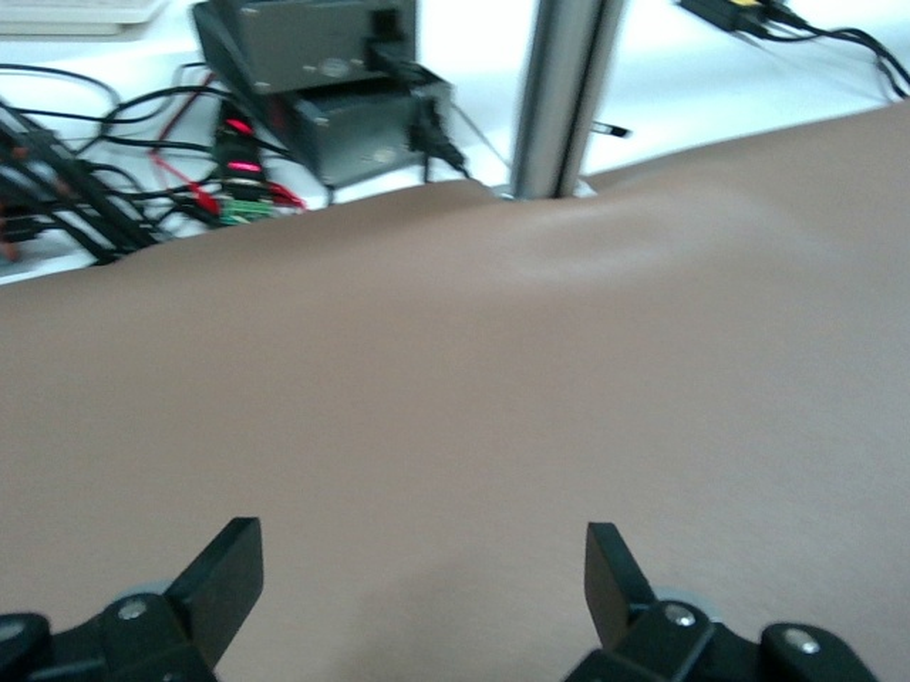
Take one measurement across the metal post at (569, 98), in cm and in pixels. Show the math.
Real size ~ 4.9 cm
Edges: (524, 91), (599, 104)
Size in pixels = sqrt((599 - 524)**2 + (104 - 91)**2) = 76 px
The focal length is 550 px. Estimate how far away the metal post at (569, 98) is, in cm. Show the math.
Distance = focal length * real size / size in pixels = 550 * 4.9 / 76 = 35.5 cm
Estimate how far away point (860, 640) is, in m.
0.22
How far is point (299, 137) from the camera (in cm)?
41.2
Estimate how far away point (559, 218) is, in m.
0.39
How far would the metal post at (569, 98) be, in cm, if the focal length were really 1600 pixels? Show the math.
Distance = focal length * real size / size in pixels = 1600 * 4.9 / 76 = 103.2 cm
